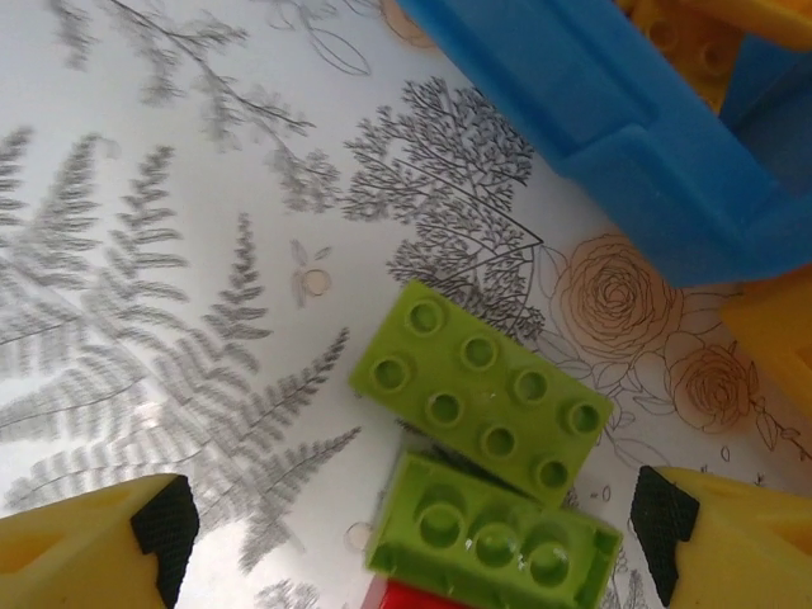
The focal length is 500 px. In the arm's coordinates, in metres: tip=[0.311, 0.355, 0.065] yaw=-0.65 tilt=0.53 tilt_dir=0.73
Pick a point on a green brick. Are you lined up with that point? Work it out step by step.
Green brick: pixel (435, 364)
Where the gripper would land: (395, 442)
Offset right in the image ≈ 0.009 m
Offset up in the image ≈ 0.023 m
Image right, in the arm's axes = (cos(yaw), sin(yaw)) = (cos(-0.65), sin(-0.65)) = (0.796, -0.605)
Image up, in the arm's axes = (-sin(yaw), cos(yaw)) = (0.605, 0.796)
Move = offset right × image right + offset up × image up = 0.009 × (0.796, -0.605) + 0.023 × (0.605, 0.796) = (0.021, 0.013) m
Target = tip + move = (0.311, 0.355) + (0.021, 0.013) = (0.332, 0.368) m
Distance to move = √(0.021² + 0.013²) = 0.025 m
Lined up (within 0.02 m)? 0.025 ≥ 0.02, so no
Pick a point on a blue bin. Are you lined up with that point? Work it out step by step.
Blue bin: pixel (579, 81)
Where the gripper would land: (395, 442)
Offset right in the image ≈ 0.034 m
Offset up in the image ≈ 0.080 m
Image right, in the arm's axes = (cos(yaw), sin(yaw)) = (cos(-0.65), sin(-0.65)) = (0.796, -0.605)
Image up, in the arm's axes = (-sin(yaw), cos(yaw)) = (0.605, 0.796)
Move = offset right × image right + offset up × image up = 0.034 × (0.796, -0.605) + 0.080 × (0.605, 0.796) = (0.075, 0.043) m
Target = tip + move = (0.311, 0.355) + (0.075, 0.043) = (0.386, 0.398) m
Distance to move = √(0.075² + 0.043²) = 0.086 m
Lined up (within 0.02 m)? 0.086 ≥ 0.02, so no
